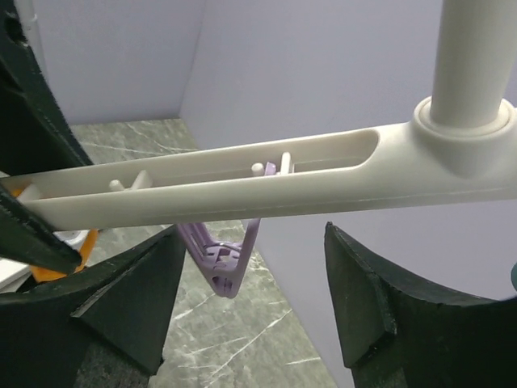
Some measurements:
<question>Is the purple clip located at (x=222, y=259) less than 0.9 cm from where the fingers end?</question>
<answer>No.</answer>
